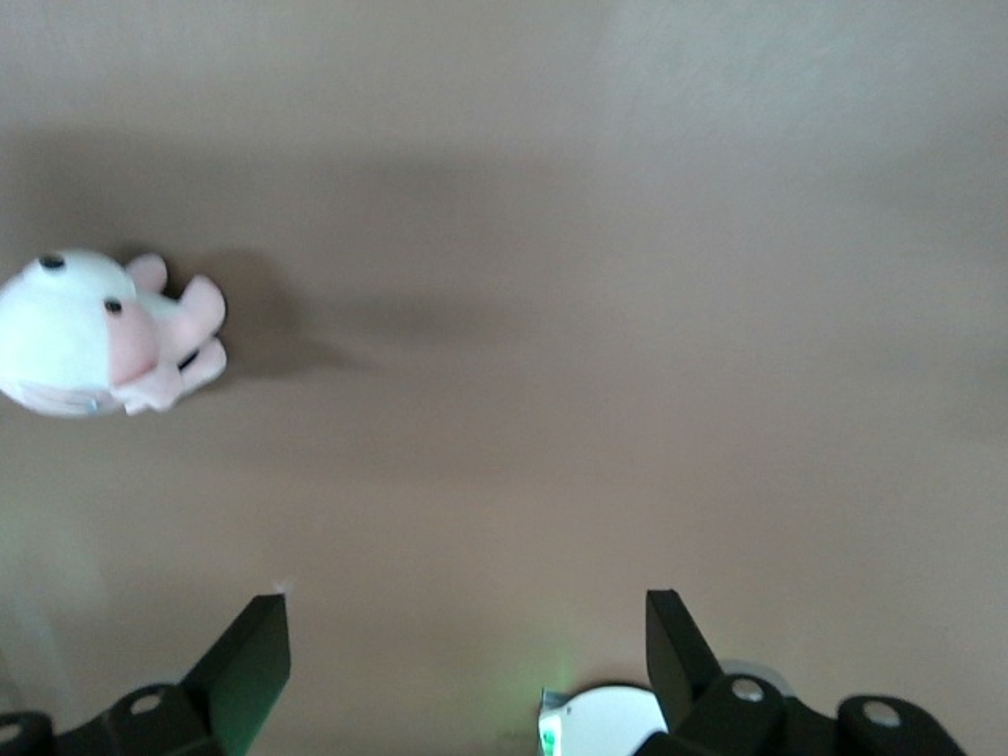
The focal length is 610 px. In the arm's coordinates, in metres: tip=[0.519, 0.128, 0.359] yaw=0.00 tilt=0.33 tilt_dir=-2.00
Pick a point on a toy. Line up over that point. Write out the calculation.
Toy: at (92, 339)
Where the gripper would land: (551, 274)
Error right in the image ≈ -0.294 m
Error up in the image ≈ -0.012 m
Image right, in the arm's axes = (cos(yaw), sin(yaw)) = (cos(0.00), sin(0.00)) = (1.000, 0.000)
Image up, in the arm's axes = (-sin(yaw), cos(yaw)) = (0.000, 1.000)
Move = error right · image right + error up · image up = -0.294 · (1.000, 0.000) + (-0.012) · (0.000, 1.000) = (-0.294, -0.012) m
New position = tip + move = (0.519, 0.128) + (-0.294, -0.012) = (0.225, 0.116) m
Length of the move = √((-0.294)² + (-0.012)²) = 0.294 m
Lined up before moving (within 0.02 m)? 0.294 ≥ 0.02, so no
